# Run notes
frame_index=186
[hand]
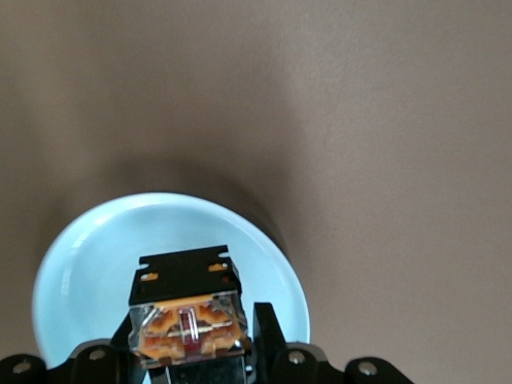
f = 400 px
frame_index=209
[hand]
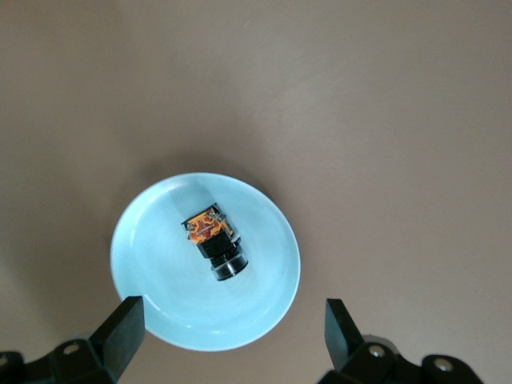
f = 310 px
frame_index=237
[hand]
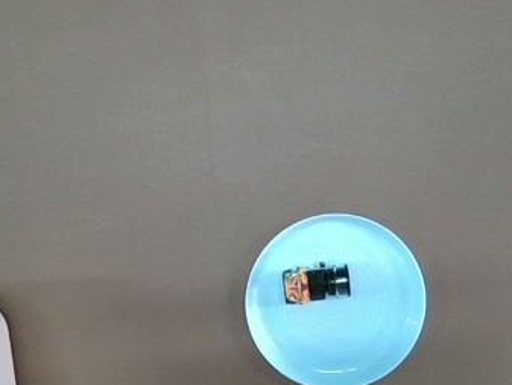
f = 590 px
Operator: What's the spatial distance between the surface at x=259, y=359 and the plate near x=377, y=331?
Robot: 0.129 metres
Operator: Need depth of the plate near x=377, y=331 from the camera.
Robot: 0.609 metres
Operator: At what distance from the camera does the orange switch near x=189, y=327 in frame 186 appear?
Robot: 0.116 metres
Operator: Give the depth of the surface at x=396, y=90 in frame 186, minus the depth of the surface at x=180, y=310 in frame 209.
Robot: -0.084 metres
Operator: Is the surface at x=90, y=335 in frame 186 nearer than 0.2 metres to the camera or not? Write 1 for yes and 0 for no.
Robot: 0
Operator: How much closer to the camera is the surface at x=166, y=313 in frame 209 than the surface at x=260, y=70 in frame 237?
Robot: 0.296 metres
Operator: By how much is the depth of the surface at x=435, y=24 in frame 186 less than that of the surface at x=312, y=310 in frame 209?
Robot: 0.096 metres
